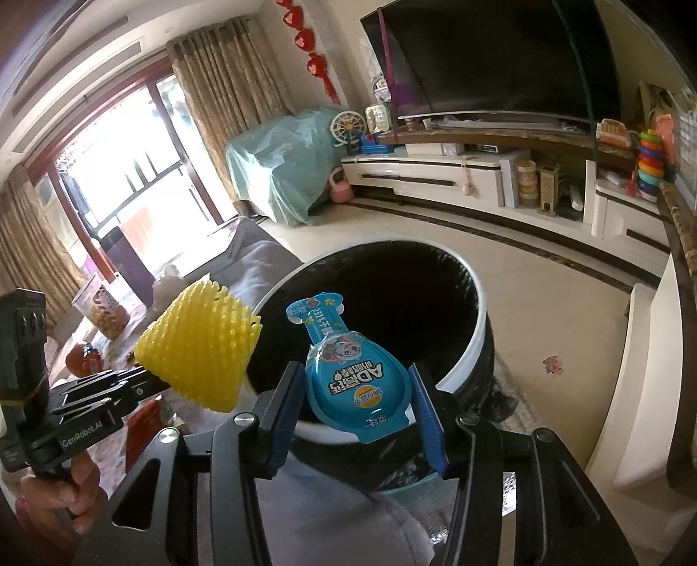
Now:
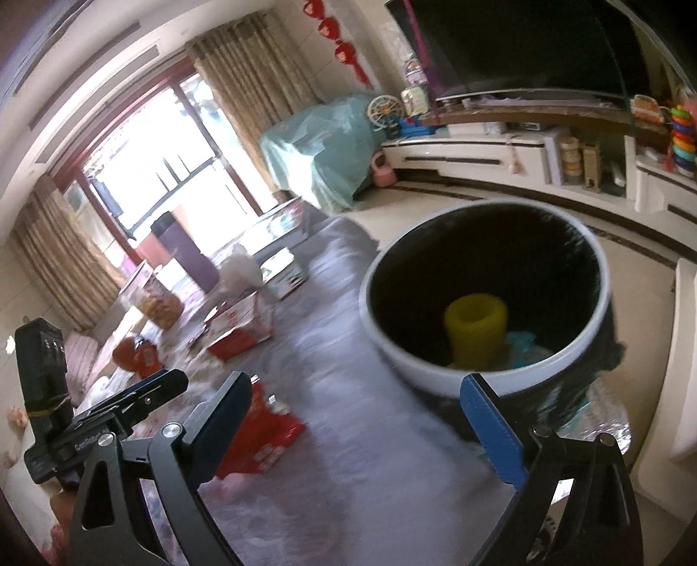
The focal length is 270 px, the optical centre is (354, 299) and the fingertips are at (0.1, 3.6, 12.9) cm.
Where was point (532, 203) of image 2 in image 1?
[437, 241]
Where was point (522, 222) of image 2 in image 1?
[420, 260]
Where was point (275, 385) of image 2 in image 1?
[182, 403]
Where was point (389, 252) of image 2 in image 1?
[280, 290]
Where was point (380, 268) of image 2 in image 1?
[267, 306]
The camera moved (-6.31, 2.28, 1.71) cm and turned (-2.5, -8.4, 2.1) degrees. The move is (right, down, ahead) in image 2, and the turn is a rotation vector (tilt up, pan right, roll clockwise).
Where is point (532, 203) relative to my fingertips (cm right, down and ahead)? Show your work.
In image 1: (437, 241)
Lens distortion: too large to triangulate
Depth ≈ 18.7 cm
Right of the camera ≈ 15.6 cm
Down from the camera ≈ -8.3 cm
From the fingertips = (right, down, depth) - fingertips = (15.6, -8.3, 18.7) - (0.1, 3.6, 12.9) = (15.5, -11.9, 5.8) cm
Is that point where the fingertips would close? no
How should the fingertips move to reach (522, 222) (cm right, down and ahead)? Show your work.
In image 1: (420, 260)
Lens distortion: too large to triangulate
Depth ≈ 20.2 cm
Right of the camera ≈ 15.3 cm
Down from the camera ≈ -6.9 cm
From the fingertips = (right, down, depth) - fingertips = (15.3, -6.9, 20.2) - (0.1, 3.6, 12.9) = (15.2, -10.5, 7.3) cm
Is that point where the fingertips would close? no
